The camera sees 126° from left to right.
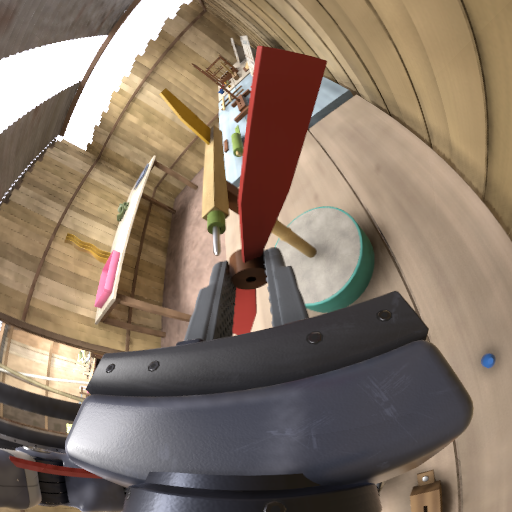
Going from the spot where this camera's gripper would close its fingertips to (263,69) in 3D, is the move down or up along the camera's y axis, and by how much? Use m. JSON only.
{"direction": "up", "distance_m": 0.066}

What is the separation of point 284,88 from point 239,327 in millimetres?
211

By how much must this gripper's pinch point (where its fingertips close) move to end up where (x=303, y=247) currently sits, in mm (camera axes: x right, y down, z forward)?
(73, -20, 173)

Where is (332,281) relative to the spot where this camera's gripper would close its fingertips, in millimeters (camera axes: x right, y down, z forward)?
(112, 28, 157)

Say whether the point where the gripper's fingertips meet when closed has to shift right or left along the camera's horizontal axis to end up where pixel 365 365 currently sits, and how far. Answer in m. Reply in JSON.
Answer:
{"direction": "right", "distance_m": 0.029}

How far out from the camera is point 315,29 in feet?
1.260

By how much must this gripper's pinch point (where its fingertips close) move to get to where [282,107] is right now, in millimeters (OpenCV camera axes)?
(14, -61, -84)

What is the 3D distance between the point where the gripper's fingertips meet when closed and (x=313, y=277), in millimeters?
205

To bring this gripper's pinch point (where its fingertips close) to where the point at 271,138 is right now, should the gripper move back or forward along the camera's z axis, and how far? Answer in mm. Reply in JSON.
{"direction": "back", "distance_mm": 75}

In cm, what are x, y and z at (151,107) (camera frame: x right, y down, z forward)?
(-138.0, -196.0, 240.9)

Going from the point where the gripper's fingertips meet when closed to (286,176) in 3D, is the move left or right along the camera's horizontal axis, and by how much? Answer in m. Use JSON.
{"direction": "right", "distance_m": 0.018}

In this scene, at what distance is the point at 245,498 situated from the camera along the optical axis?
22 mm

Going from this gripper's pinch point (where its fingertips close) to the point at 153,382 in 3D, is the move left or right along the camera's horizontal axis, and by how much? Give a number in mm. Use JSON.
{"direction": "left", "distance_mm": 26}

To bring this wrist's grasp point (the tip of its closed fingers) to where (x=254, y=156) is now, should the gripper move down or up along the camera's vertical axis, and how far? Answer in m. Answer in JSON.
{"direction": "up", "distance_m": 0.046}

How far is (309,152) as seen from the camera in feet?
1.779

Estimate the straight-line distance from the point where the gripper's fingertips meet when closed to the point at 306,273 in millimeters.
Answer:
212

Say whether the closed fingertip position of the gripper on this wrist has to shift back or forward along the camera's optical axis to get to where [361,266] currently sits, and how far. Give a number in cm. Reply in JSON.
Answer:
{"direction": "forward", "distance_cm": 14.2}

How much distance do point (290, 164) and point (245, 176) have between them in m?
0.023

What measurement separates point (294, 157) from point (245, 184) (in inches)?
1.01

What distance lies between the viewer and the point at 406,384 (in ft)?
0.119
